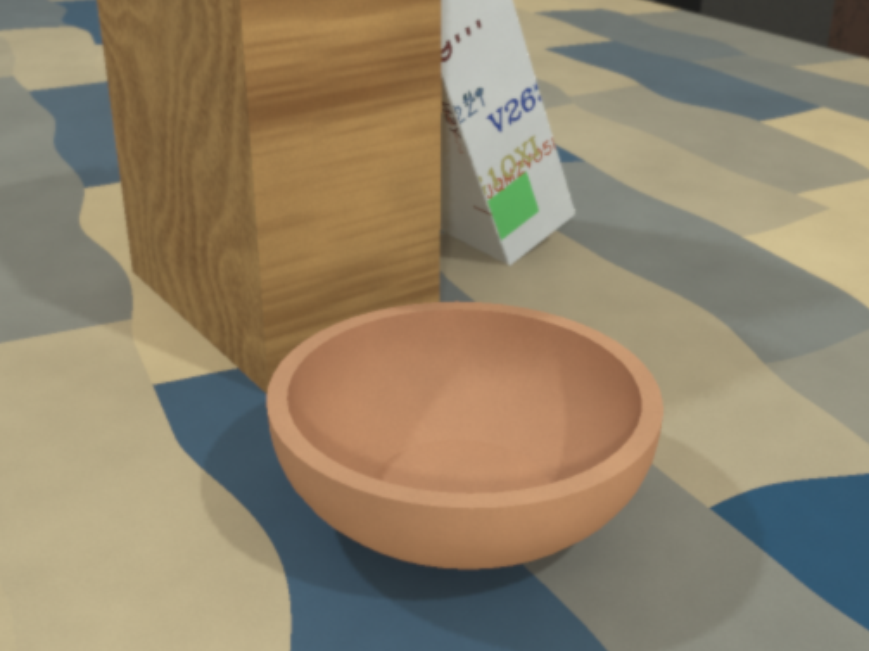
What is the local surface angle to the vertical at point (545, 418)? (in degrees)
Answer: 48°.
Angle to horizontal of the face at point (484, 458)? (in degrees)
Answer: 0°.
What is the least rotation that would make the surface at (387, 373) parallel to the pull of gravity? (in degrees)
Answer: 29°.
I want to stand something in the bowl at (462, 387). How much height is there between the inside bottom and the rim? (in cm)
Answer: 3.1 cm.
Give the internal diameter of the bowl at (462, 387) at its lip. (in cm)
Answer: 8.5 cm.
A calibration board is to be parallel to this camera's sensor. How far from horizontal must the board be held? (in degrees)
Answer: 63°.
